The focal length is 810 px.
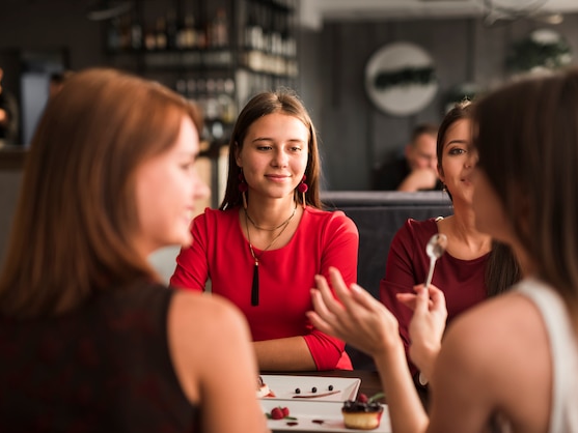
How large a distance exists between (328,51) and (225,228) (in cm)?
897

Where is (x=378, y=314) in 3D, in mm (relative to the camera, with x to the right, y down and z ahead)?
(137, 150, 1238)

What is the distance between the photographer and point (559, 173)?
1040 millimetres

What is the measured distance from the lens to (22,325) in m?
1.01

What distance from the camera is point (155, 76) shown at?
29.5ft

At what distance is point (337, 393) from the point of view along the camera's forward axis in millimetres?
1779

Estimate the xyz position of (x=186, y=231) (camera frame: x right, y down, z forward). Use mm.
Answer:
(-143, 21, 1121)

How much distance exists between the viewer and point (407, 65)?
1073 centimetres

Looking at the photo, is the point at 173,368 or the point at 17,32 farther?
the point at 17,32

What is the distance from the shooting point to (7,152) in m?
5.40

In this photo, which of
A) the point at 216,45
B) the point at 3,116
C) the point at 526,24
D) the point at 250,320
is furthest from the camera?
the point at 526,24

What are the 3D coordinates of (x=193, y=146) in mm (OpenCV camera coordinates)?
(-132, -97, 1114)

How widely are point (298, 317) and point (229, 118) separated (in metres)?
6.29

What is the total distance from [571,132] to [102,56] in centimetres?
906

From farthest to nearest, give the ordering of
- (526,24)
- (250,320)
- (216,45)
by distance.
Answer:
(526,24) > (216,45) > (250,320)

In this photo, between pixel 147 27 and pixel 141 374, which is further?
pixel 147 27

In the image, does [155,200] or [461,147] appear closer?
[155,200]

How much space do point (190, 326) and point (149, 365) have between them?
0.21 feet

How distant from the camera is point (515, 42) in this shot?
10.4m

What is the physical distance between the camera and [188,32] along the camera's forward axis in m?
8.67

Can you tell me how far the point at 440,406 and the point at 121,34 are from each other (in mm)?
8464

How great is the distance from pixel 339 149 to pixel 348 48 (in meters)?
1.39

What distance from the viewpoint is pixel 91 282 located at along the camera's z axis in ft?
3.29
